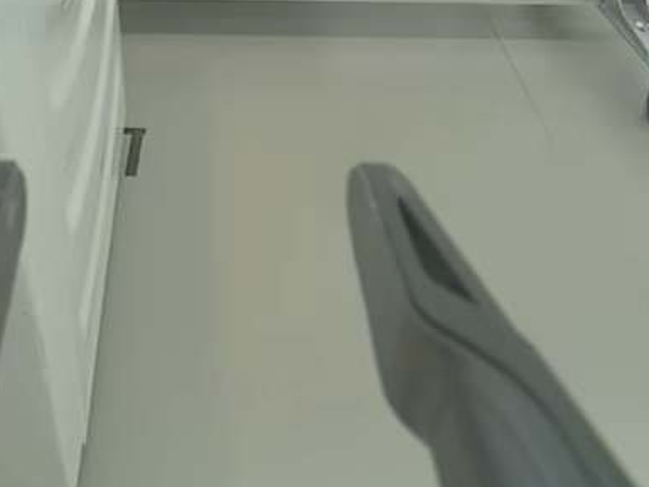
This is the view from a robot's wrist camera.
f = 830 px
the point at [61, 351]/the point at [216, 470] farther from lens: the point at [216, 470]
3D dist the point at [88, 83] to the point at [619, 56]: 28 inches
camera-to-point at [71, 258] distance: 20 inches
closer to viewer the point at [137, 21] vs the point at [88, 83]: the point at [88, 83]
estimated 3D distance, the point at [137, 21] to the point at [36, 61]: 28 inches
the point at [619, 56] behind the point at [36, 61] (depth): 26 inches
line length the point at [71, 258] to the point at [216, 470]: 7 inches
